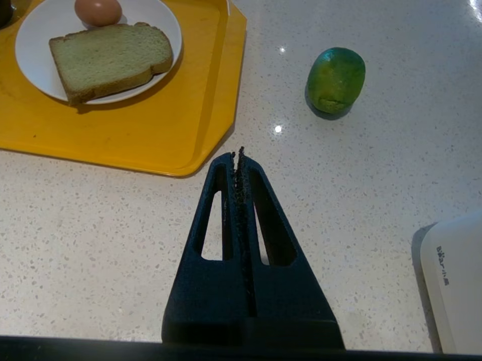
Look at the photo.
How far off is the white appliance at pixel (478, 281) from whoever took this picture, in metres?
approximately 0.237 m
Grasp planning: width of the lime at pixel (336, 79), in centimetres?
approximately 5.7 cm
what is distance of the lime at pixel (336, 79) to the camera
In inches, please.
approximately 13.1 in
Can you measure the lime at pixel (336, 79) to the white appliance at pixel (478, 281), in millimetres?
approximately 215 mm
